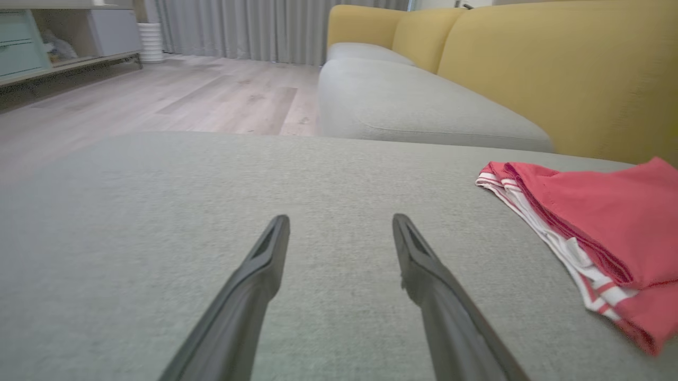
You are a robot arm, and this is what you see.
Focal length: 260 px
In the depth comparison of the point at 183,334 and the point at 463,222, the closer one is the point at 183,334.
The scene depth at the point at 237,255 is 17.9 cm.
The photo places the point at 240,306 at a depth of 6.6 cm.
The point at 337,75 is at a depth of 102.2 cm.
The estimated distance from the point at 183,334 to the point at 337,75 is 105.9 cm.
